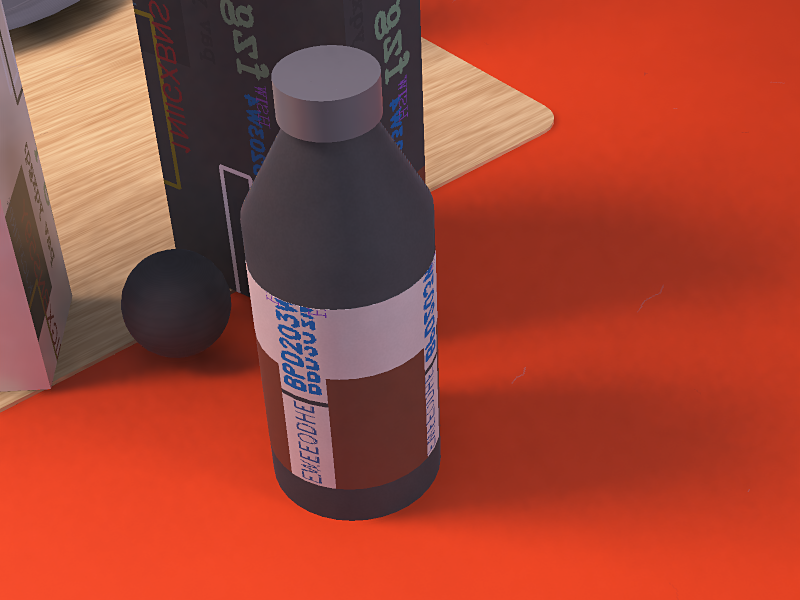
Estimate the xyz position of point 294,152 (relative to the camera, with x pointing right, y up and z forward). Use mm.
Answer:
(-29, 41, 388)

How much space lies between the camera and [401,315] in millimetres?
410

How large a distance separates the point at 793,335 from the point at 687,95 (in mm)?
171

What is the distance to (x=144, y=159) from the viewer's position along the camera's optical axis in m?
0.624

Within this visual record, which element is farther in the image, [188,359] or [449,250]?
[449,250]

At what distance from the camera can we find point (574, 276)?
0.551m

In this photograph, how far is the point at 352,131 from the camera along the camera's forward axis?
38.0 cm

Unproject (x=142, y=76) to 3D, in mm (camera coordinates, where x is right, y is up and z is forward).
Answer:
(-125, 108, 680)

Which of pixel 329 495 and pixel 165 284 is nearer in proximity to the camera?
pixel 329 495

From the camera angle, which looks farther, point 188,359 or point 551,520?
point 188,359

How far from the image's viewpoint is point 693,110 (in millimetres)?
641

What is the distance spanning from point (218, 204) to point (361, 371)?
0.133 m

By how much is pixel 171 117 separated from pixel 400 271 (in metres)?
0.150

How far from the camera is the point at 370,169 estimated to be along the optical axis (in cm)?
38.9

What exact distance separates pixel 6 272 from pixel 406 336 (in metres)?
0.148

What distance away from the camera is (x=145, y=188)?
1.988ft

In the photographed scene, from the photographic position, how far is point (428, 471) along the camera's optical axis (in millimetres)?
463

